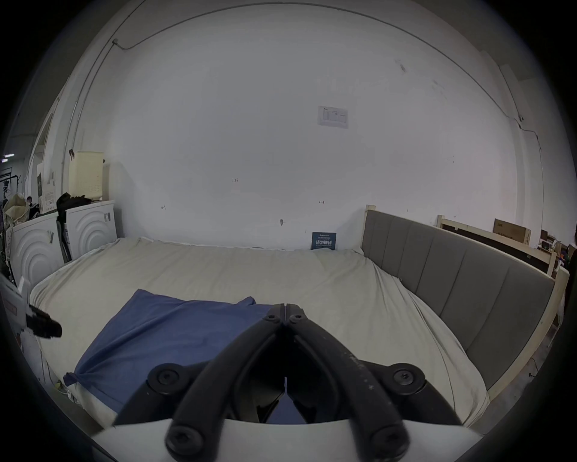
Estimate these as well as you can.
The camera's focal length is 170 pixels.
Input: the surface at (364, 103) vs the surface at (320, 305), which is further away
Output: The surface at (364, 103)
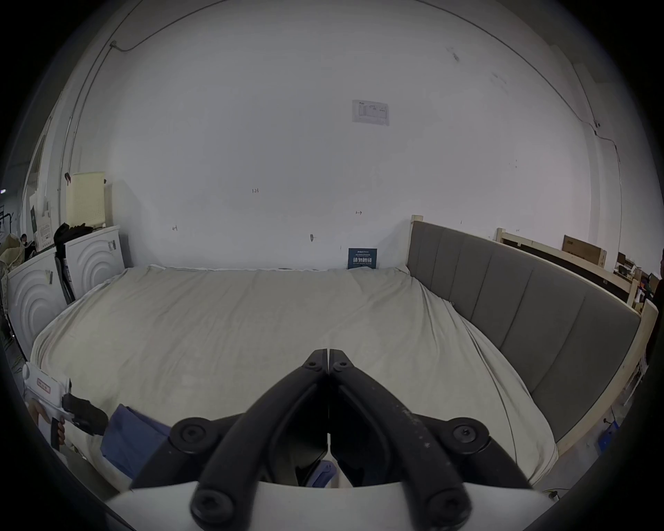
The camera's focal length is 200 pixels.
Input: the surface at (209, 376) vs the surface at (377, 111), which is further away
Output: The surface at (377, 111)
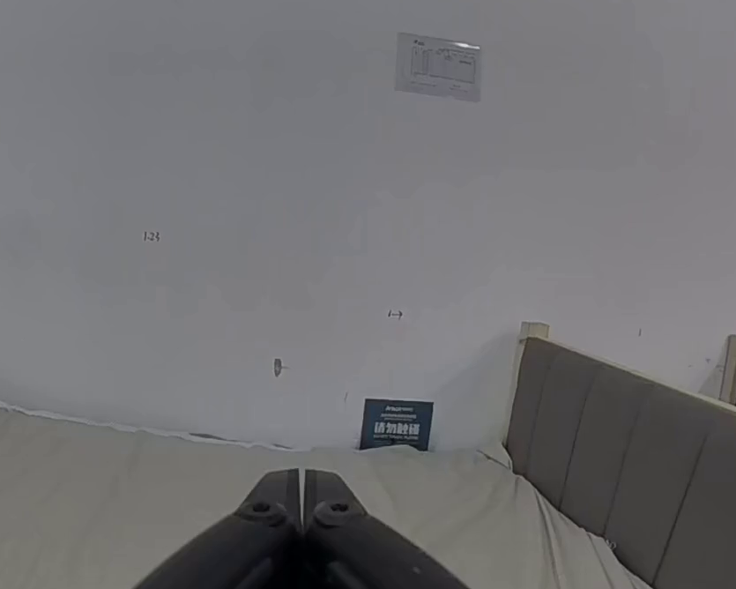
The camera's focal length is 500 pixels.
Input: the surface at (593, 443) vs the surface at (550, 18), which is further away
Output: The surface at (550, 18)
